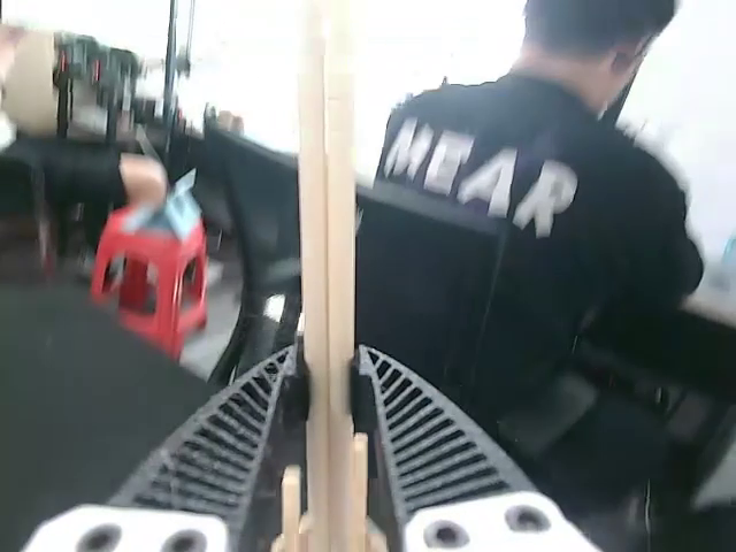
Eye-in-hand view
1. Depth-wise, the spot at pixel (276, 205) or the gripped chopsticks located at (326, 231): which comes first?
The gripped chopsticks located at (326, 231)
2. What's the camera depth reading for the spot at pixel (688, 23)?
Approximately 123.5 cm
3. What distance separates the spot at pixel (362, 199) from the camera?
Approximately 52.3 cm
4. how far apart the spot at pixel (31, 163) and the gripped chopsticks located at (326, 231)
Approximately 135.3 cm
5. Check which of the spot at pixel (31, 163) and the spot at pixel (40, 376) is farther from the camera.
The spot at pixel (31, 163)
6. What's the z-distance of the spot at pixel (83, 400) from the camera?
Approximately 40.7 cm
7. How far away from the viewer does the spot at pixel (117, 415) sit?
Approximately 40.0 cm
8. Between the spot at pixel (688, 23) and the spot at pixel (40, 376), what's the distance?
Approximately 147.5 cm
